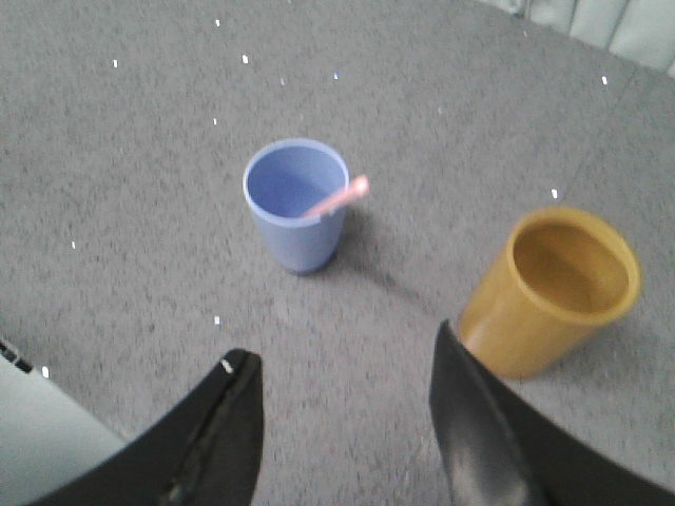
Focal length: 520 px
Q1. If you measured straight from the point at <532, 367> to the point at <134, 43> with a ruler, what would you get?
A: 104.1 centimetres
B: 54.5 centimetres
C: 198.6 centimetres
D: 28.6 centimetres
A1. B

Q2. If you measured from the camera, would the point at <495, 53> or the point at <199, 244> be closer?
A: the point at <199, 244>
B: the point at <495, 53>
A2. A

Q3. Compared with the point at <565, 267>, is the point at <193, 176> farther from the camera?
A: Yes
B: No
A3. A

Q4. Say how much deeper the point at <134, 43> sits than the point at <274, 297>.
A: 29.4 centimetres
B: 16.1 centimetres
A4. B

